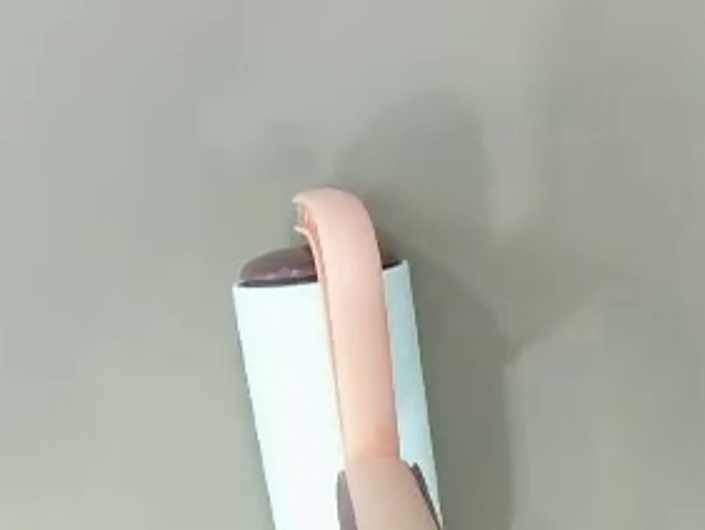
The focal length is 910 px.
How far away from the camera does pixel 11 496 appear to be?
0.302 m

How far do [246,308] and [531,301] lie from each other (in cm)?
7.6

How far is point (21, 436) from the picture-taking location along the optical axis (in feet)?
0.970

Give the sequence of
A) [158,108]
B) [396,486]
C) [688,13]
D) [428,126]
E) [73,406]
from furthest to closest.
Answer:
[73,406], [158,108], [428,126], [688,13], [396,486]

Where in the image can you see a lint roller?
(291, 406)

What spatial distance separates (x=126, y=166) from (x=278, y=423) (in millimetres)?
99

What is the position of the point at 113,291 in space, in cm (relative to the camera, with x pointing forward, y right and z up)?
(27.5, -7.4, -0.7)

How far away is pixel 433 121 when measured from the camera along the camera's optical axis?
23.9 cm

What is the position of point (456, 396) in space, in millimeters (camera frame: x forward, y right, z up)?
(247, 28, -36)

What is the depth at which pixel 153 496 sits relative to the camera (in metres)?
0.283

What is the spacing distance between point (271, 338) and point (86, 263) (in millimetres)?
93

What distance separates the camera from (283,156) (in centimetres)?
25.2

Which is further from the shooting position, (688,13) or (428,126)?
(428,126)

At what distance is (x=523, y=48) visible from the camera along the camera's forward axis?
0.229 metres

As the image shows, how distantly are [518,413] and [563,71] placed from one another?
9.3cm

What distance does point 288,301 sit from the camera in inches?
8.15

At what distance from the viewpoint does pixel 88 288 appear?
0.910ft

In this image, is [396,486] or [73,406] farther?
[73,406]
